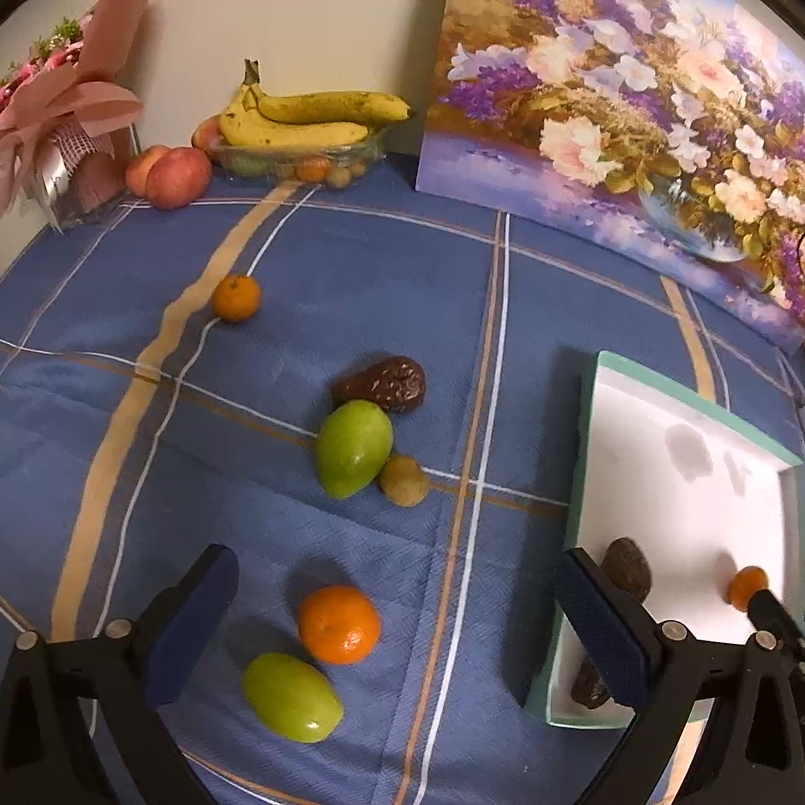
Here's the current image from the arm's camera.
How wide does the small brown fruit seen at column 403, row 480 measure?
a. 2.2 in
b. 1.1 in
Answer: b. 1.1 in
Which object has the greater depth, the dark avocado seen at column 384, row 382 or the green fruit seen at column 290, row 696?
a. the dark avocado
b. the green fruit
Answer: a. the dark avocado
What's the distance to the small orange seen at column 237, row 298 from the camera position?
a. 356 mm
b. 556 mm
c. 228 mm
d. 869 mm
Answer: c. 228 mm
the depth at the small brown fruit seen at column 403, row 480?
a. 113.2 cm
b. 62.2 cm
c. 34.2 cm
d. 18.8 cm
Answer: d. 18.8 cm
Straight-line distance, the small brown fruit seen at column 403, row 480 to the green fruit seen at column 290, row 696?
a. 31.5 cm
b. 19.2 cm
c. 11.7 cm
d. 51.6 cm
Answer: c. 11.7 cm
